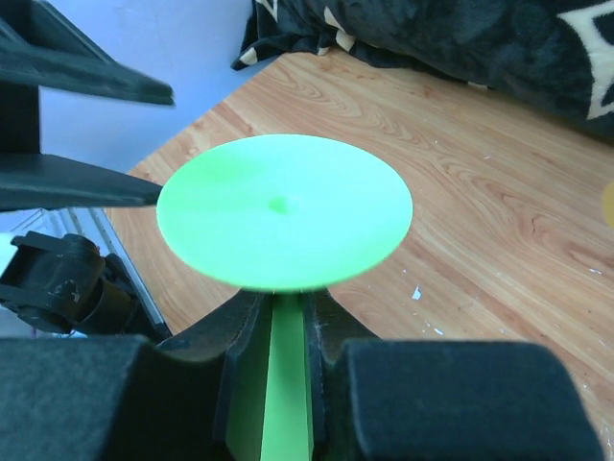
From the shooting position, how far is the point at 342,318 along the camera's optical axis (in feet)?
0.304

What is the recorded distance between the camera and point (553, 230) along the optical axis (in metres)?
0.368

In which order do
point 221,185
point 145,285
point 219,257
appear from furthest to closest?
point 145,285, point 221,185, point 219,257

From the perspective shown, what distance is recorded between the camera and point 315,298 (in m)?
0.108

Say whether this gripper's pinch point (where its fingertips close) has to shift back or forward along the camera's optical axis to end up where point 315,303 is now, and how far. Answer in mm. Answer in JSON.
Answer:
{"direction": "back", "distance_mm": 46}

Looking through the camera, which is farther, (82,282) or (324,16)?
(324,16)

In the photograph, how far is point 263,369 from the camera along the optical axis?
4.15 inches

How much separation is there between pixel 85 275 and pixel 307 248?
13.24 inches

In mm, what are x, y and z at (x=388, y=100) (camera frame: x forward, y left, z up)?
(536, -121, 183)

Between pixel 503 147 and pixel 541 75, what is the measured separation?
0.091 m

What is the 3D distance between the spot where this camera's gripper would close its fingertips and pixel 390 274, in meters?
0.264

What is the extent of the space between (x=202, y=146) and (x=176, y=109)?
13.4 centimetres

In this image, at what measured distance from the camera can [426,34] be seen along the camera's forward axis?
0.426 meters

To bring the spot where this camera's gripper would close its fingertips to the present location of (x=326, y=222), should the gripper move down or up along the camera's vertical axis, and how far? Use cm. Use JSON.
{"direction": "up", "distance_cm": 2.1}

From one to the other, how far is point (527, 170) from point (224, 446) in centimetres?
44.7

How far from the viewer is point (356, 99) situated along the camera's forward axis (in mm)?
557

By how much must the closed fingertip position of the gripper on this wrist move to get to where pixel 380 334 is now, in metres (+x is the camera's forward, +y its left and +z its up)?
(0.213, -0.080, -0.084)

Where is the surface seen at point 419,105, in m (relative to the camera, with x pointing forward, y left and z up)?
(0.513, -0.159, 0.169)

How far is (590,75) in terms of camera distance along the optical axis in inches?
13.28

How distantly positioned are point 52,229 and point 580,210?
707 mm

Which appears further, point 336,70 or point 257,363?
point 336,70

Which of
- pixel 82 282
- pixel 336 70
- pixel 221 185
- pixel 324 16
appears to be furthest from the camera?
pixel 336 70

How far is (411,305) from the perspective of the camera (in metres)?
0.369

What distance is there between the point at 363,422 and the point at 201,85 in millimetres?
735

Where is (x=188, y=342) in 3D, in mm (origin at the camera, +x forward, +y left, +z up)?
(75, 23, -23)

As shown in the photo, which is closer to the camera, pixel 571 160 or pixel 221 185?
pixel 221 185

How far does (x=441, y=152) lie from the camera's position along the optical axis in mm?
459
